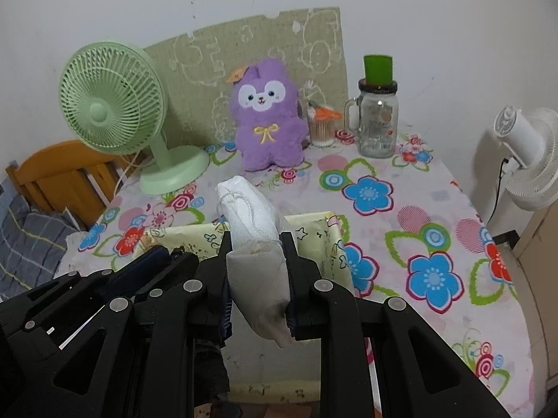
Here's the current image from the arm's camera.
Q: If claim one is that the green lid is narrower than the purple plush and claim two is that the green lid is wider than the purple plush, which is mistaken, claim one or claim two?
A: claim two
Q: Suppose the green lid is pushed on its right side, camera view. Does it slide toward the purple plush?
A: yes
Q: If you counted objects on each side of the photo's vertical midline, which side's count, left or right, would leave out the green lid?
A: left
